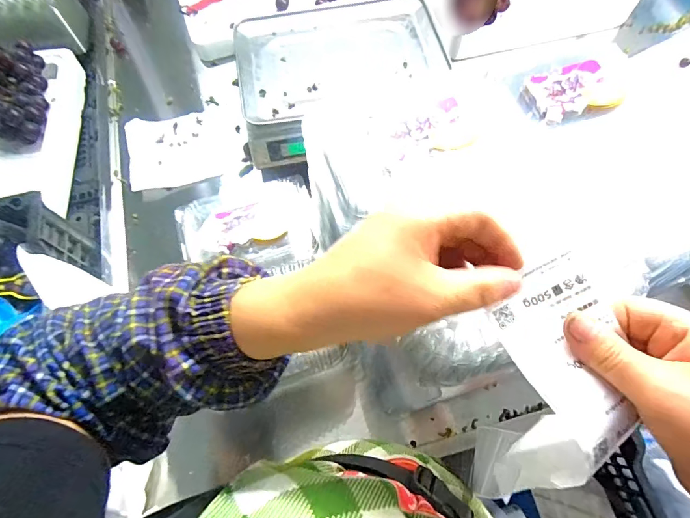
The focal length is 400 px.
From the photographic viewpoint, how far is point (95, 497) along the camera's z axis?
0.244 meters

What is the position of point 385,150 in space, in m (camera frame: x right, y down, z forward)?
(0.040, -0.107, 0.395)

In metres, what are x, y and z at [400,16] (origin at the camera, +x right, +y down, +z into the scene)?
(0.094, -0.407, 0.667)

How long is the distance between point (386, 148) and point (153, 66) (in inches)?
36.61

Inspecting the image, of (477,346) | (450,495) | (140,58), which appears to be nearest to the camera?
(477,346)

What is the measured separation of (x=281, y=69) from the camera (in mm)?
634

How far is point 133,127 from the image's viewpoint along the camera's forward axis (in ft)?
2.282

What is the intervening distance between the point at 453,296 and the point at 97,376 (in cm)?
21.7

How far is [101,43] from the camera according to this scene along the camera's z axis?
2.584 feet

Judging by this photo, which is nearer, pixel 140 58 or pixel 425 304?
pixel 425 304

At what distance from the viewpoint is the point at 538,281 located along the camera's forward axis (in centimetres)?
23.9

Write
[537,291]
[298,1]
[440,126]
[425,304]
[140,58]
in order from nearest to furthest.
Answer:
[425,304] < [537,291] < [440,126] < [298,1] < [140,58]

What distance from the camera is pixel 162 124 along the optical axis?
708 mm

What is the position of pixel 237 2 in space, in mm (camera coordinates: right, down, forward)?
(-216, -514, 787)

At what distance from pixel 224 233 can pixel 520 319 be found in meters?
0.450

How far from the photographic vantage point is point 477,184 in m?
0.379

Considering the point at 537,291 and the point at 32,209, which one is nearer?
the point at 537,291

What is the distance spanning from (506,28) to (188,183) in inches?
29.39

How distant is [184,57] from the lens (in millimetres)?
1075

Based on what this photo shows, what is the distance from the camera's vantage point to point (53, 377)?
0.806ft

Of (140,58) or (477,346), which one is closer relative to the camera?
(477,346)

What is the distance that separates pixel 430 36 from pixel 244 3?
397 millimetres

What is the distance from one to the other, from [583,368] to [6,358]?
1.154 ft
